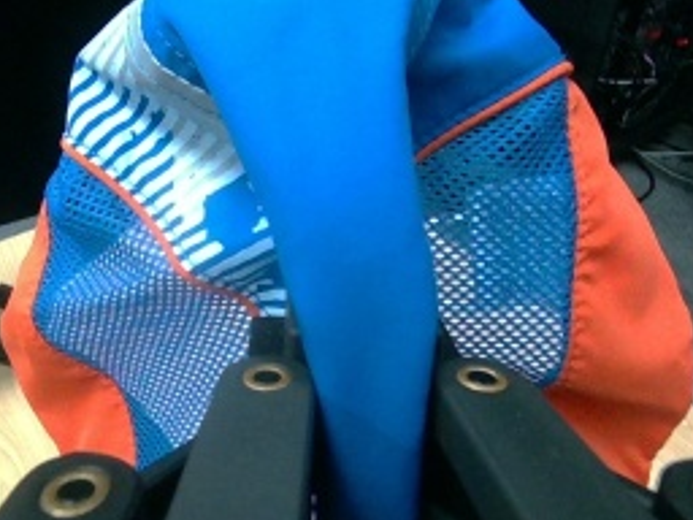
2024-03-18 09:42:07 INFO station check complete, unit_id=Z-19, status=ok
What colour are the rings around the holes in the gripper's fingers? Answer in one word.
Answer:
Gold
Let me know the depth of point column 607, row 375. Give it in inches.
Answer:
4.4
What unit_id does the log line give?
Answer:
The log line gives the unit_id as Z-19.
Is point column 531, row 55 more remote from the camera than the spot @ column 345, row 207? Return a boolean.
Answer:
true
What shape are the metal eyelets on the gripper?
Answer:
Round rings
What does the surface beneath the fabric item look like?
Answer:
Light, wood-like surface
